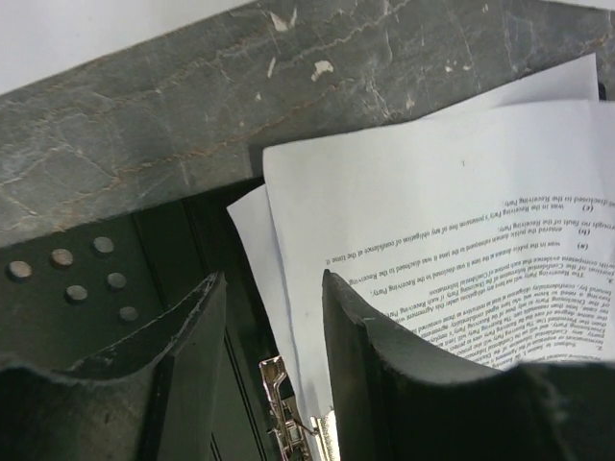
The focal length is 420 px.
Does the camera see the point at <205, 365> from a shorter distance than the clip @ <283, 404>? yes
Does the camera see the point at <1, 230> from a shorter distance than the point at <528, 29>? yes
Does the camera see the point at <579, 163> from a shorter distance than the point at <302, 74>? no
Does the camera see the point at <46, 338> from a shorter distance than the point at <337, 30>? yes
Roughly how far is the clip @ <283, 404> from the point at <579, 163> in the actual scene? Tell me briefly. The actual distance between the clip @ <283, 404> and the point at <579, 163> is close to 20.8 cm.
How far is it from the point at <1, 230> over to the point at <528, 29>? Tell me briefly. The distance from the point at <1, 230> to the point at <528, 29> is 25.2 cm.
